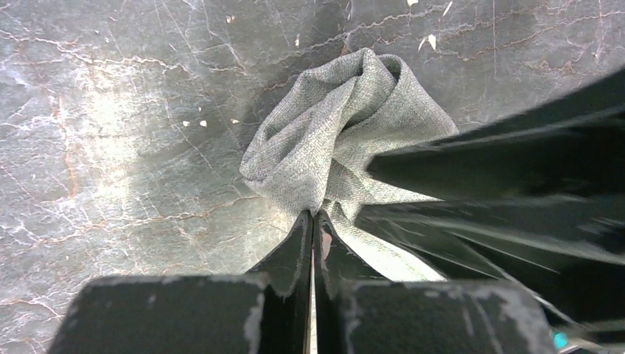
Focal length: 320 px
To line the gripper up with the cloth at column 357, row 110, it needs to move 1.9 centimeters to the right.
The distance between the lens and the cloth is 13.7 centimeters.
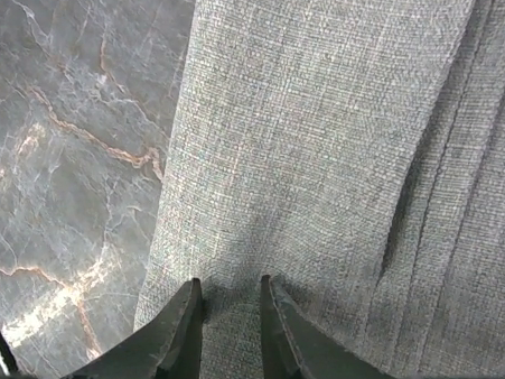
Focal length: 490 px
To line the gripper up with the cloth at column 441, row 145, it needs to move 5.6 centimeters to the right.
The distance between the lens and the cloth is 12.8 centimeters.
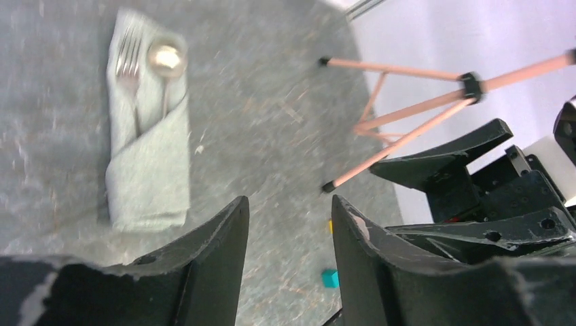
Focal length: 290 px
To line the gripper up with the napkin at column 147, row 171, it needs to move 15.9 centimeters to the left.
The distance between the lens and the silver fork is 34.0 centimeters.
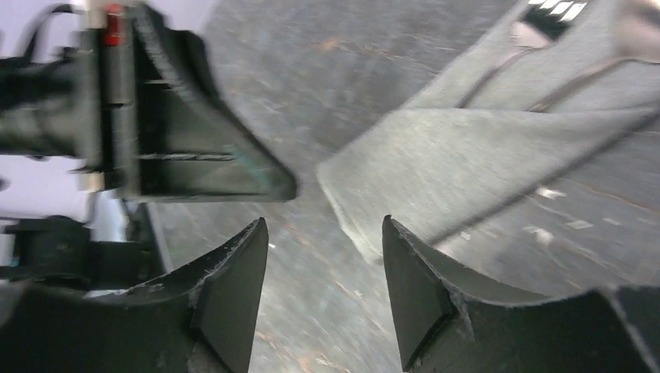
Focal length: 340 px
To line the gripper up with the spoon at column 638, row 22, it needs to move 15.1 centimeters to the right.
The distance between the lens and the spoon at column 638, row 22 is 16.2 centimeters.
